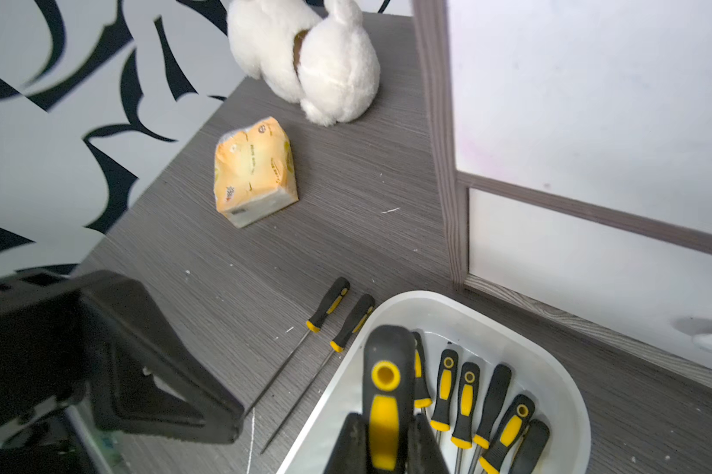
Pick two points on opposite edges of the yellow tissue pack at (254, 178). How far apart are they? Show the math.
Actual span: about 13.5 cm
Endpoints: (235, 130), (269, 215)
Apparent span = sqrt((269 - 235)^2 + (215 - 130)^2) = 92 px
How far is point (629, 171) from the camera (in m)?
0.10
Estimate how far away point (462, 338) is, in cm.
25.4
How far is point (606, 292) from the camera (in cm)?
18.0
